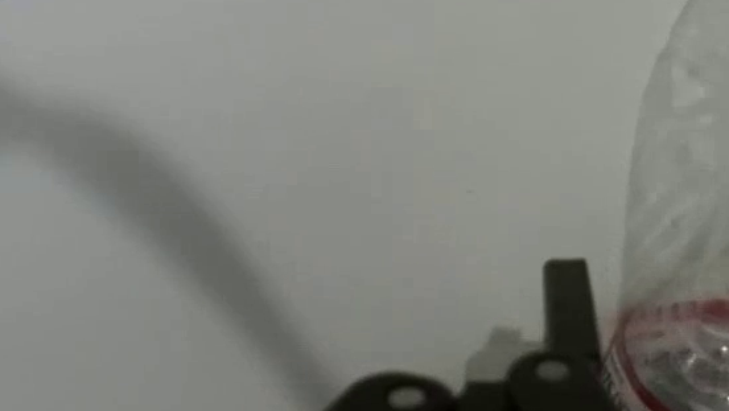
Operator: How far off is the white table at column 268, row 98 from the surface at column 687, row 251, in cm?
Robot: 11.3 cm.
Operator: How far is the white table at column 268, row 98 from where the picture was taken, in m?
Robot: 0.183 m.
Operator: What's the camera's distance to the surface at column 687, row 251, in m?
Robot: 0.231 m.
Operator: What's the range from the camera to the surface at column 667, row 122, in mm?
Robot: 214 mm.
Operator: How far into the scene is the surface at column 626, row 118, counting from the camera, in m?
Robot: 0.211 m.
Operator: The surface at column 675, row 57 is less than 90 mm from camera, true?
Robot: No.
